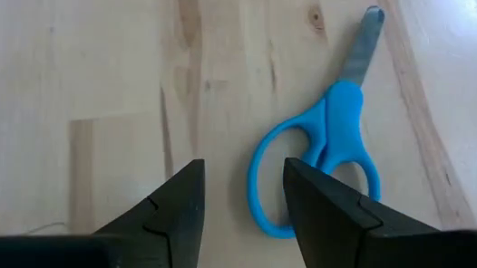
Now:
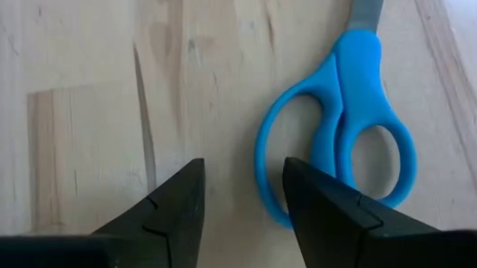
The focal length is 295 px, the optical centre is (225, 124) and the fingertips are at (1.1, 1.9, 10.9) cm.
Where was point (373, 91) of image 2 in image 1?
[351, 132]
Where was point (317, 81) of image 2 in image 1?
[308, 118]
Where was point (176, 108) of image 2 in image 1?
[193, 137]
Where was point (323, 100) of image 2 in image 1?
[310, 133]
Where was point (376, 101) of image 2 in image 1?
[353, 141]
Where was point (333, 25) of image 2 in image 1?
[326, 75]
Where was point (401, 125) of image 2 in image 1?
[371, 163]
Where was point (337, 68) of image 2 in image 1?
[325, 110]
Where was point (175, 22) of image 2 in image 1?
[195, 67]
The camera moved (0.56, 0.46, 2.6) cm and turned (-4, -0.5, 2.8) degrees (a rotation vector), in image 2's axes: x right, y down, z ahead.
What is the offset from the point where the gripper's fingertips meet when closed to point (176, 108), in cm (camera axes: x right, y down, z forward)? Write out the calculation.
Match in image 1: (193, 137)
Lens distortion: small
Corrected for the turn = (193, 137) rotated by (4, 0.5, -2.8) degrees = (196, 118)
Disparity in x = 196 − 176 = 20 px
Pixels from centre = 196 − 225 = -29 px
Depth = (focal length × move right − pixels from centre × move ahead) ÷ disparity = (295 × 0.56 − (-29) × 2.6) ÷ 20 = (165.2 − (-75.4)) ÷ 20 = 240.6 ÷ 20 = 12.0 cm
Right of the camera = (x − centre x) × depth ÷ focal length = (176 − 225) × 12.0 ÷ 295 = -2.0 cm
Down from the camera = (y − centre y) × depth ÷ focal length = (108 − 124) × 12.0 ÷ 295 = -0.7 cm
From the fingertips = (right, down, depth) − fingertips = (-2.0, -0.7, 12.0) − (1.1, 1.9, 10.9) = (-3.1, -2.6, 1.1) cm
If I closed now, would that point be between the fingertips? no
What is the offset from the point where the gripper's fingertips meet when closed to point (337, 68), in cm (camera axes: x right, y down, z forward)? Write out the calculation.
Match in image 1: (325, 110)
Lens distortion: small, but the point shifts too little to triangulate reliably
Depth ≈ 12.0 cm
Right of the camera = (x − centre x) × depth ÷ focal length = (337 − 225) × 12.0 ÷ 295 = 4.6 cm
Down from the camera = (y − centre y) × depth ÷ focal length = (68 − 124) × 12.0 ÷ 295 = -2.3 cm
From the fingertips = (right, down, depth) − fingertips = (4.6, -2.3, 12.0) − (1.1, 1.9, 10.9) = (3.5, -4.2, 1.1) cm
If I closed now, would that point be between the fingertips? no
